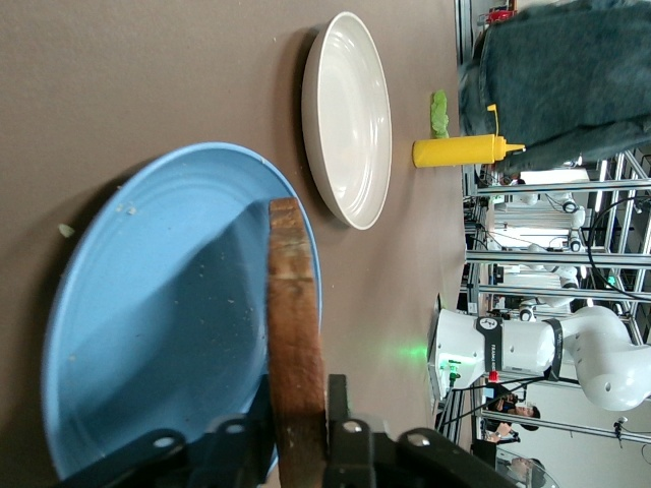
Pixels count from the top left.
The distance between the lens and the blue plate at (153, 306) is 19 cm.
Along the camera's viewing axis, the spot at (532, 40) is 131 cm out.
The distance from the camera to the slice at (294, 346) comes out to 13 cm.
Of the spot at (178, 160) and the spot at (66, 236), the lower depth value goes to the spot at (66, 236).
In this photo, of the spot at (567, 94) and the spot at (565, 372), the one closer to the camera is the spot at (565, 372).
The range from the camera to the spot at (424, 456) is 10 cm.
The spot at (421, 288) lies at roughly 81 cm from the camera.
